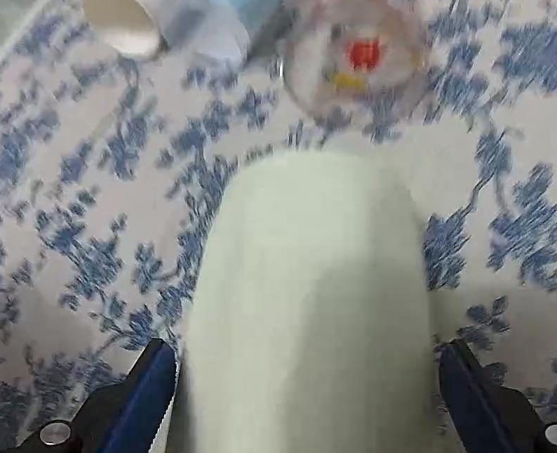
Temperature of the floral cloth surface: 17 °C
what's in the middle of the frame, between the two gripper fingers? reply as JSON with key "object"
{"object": "smooth pale greenish-white object with a rounded top"}
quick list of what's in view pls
A pale rounded object, a clear item with red and yellow on it, white and light blue cup-like items, a blue-and-white floral cloth, and dark gripper fingers.
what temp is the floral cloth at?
The floral cloth is at 17 °C.
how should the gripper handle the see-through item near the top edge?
Grip it lightly and close slowly, since it looks like thin plastic that could crush or slip.
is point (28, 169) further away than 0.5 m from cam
No.
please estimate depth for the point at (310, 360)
0.099 m.
